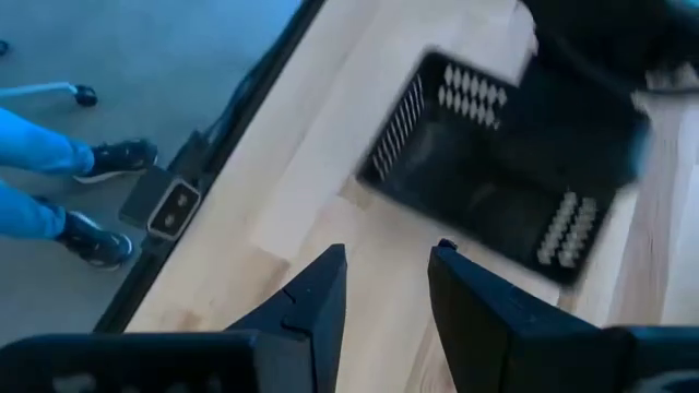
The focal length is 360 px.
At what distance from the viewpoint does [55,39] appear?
1.131 m

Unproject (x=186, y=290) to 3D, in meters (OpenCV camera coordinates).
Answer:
(-0.137, 0.076, 0.286)

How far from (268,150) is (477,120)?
192 millimetres

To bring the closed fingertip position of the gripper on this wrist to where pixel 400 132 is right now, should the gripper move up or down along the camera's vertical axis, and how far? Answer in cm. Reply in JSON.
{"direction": "up", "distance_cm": 7.7}

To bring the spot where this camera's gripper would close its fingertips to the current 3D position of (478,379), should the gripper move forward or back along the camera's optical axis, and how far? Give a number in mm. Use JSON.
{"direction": "back", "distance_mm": 37}

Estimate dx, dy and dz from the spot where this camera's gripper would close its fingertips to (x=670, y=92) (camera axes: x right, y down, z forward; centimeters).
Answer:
(14.4, -7.1, 6.3)

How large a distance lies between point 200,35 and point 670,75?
1282mm

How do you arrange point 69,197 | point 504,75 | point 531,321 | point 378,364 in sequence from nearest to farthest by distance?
1. point 531,321
2. point 378,364
3. point 504,75
4. point 69,197

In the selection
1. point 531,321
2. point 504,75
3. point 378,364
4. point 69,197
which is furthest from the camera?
point 69,197

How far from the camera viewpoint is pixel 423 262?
0.995ft

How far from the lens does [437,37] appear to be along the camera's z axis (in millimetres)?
363

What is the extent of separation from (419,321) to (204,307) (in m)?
0.175

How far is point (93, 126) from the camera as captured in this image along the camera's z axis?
3.497 ft

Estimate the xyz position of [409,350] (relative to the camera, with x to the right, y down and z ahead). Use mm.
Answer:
(43, 123, 285)

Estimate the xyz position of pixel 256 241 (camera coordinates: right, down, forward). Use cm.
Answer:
(-8.4, 3.7, 30.0)

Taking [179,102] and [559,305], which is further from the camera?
[179,102]

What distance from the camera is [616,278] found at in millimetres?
310

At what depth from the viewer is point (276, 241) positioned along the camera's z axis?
0.986ft

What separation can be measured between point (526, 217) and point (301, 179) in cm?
20.4

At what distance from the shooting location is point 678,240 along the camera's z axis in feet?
1.056

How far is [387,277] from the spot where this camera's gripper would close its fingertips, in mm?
196

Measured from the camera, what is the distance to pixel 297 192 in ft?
1.025

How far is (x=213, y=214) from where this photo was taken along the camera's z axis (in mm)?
303

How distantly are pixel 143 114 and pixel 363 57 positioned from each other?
991 mm

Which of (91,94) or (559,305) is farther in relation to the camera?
(91,94)

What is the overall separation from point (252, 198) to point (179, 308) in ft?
0.347
